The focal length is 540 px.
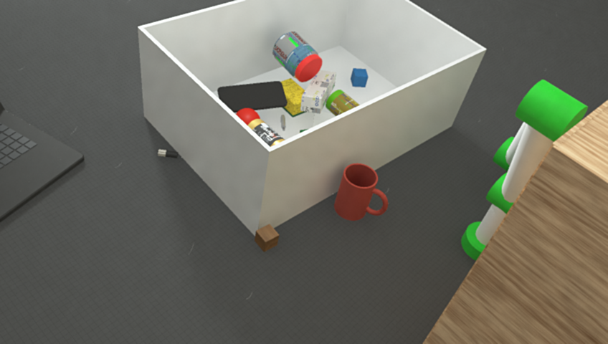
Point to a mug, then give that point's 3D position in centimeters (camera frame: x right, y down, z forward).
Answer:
[355, 196], at (9.7, 4.6, 101.4)

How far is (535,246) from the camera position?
0.585 meters

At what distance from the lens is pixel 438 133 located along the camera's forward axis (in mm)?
1296

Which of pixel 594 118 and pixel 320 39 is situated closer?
pixel 594 118

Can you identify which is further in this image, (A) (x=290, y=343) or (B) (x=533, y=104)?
(A) (x=290, y=343)

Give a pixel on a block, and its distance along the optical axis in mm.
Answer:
(266, 237), 964 mm

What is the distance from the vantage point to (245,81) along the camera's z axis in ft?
4.326

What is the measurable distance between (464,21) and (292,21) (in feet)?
2.257

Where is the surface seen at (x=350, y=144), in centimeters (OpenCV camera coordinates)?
(8.8, -5.2, 101.8)

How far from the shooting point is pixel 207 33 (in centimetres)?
114.4

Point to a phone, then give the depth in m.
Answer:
(253, 96), 1.199 m

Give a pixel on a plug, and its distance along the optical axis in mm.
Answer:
(168, 153), 1097 mm

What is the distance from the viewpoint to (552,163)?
1.738 ft

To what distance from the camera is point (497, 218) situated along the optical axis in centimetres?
97.3

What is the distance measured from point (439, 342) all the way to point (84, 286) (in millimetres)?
560

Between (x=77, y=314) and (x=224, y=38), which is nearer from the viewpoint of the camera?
(x=77, y=314)

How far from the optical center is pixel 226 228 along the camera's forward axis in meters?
1.002

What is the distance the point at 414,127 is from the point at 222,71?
17.79 inches

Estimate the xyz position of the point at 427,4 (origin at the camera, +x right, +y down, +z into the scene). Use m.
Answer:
(0.400, -0.541, 1.757)

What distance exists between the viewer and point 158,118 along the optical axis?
112.7cm

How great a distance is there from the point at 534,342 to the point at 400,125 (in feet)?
1.849
